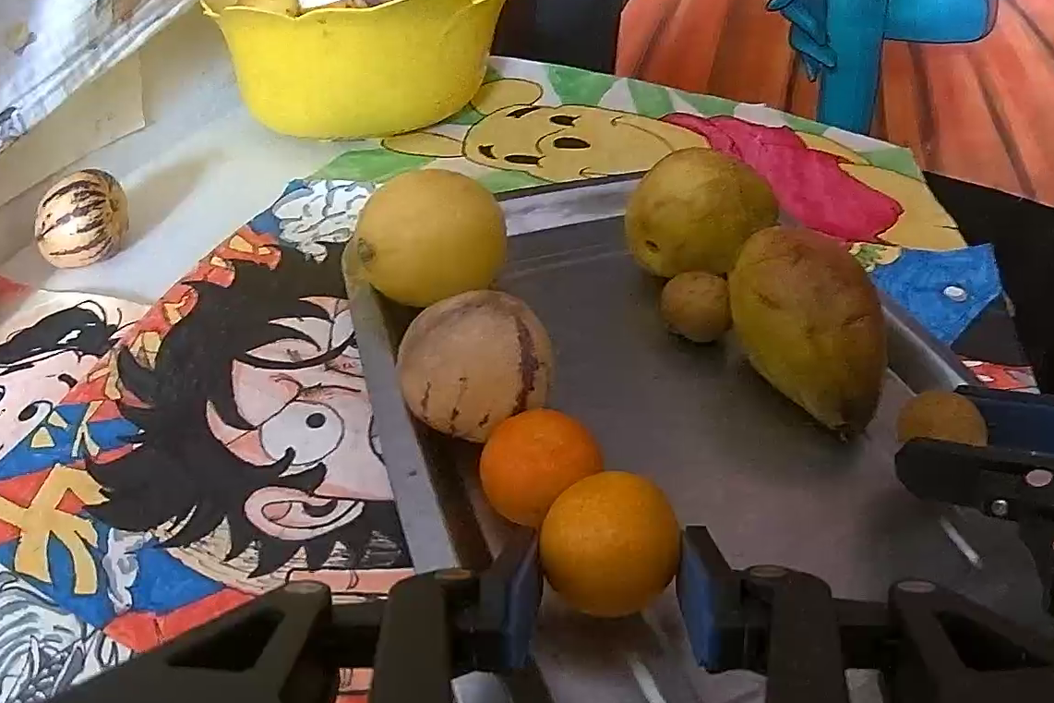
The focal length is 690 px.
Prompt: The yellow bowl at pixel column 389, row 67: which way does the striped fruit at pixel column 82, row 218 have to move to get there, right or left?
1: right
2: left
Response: 1

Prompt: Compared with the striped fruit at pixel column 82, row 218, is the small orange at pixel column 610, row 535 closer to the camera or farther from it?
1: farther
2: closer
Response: 2

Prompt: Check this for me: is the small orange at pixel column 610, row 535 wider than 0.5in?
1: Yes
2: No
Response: 1

